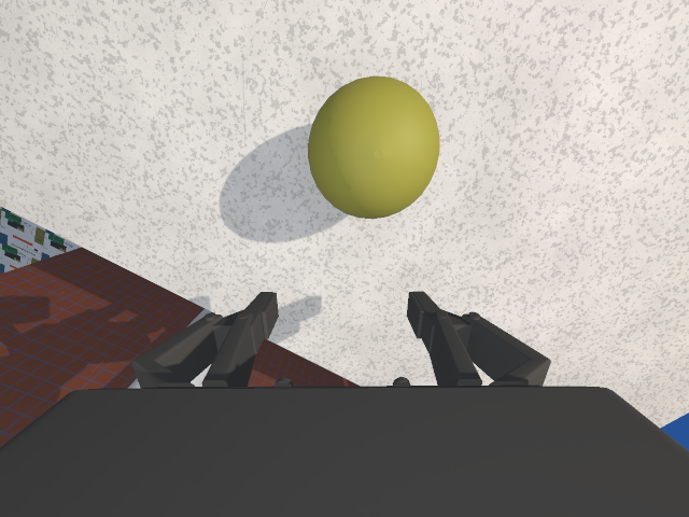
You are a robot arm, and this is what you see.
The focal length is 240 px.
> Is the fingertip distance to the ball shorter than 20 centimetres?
yes
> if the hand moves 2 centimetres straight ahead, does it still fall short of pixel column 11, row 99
yes
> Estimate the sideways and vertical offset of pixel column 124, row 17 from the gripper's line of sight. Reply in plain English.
12.1 centimetres to the left and 15.5 centimetres up.
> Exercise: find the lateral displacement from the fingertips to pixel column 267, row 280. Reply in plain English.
It's 6.1 centimetres to the left.
